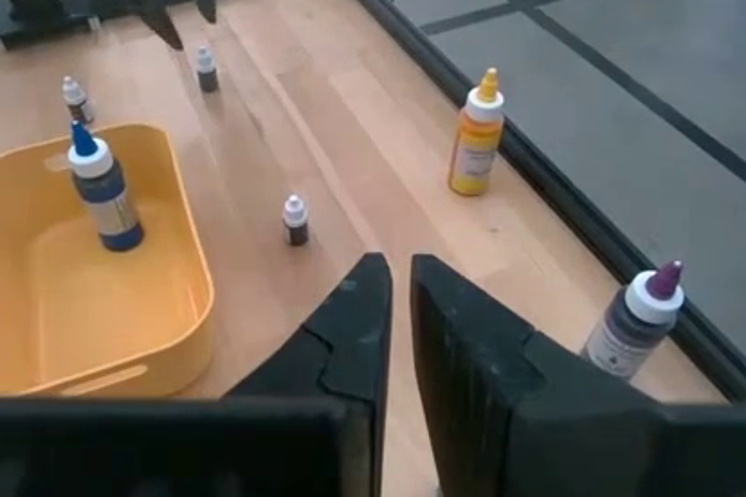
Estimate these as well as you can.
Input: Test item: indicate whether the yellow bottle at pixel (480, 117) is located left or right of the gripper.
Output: Confirmed: right.
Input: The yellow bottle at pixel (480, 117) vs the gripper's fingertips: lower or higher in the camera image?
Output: The yellow bottle at pixel (480, 117) is higher in the camera image.
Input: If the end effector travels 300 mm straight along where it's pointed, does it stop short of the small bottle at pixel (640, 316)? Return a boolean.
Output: false
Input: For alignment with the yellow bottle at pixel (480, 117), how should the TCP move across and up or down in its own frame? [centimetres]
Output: You'd move 9.7 cm right and 4.7 cm down.
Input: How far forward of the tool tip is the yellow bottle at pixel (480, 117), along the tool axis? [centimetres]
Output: That'd be 34.7 cm.
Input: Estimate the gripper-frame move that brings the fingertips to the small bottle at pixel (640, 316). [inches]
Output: You'd move 6.3 in right, 4.9 in down and 7.5 in forward.
